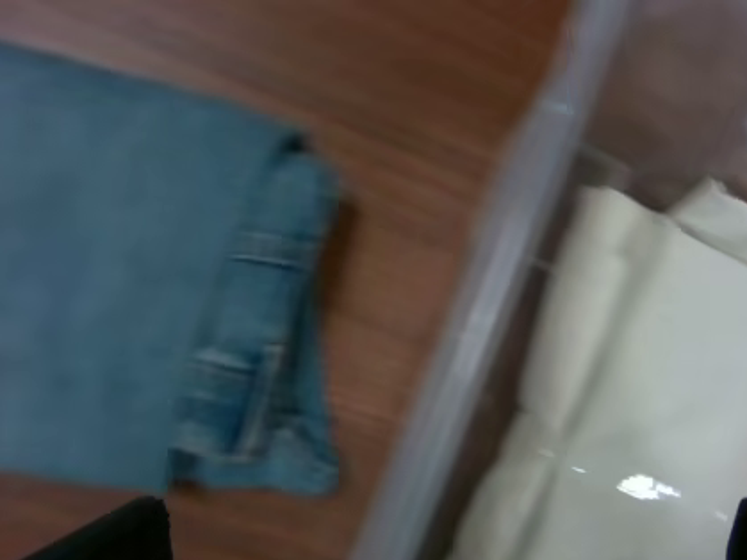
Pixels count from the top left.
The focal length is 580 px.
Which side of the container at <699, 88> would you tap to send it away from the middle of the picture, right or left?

left

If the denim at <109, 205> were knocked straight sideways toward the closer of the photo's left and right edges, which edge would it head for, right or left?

left

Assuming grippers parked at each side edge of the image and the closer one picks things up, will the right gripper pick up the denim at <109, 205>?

no

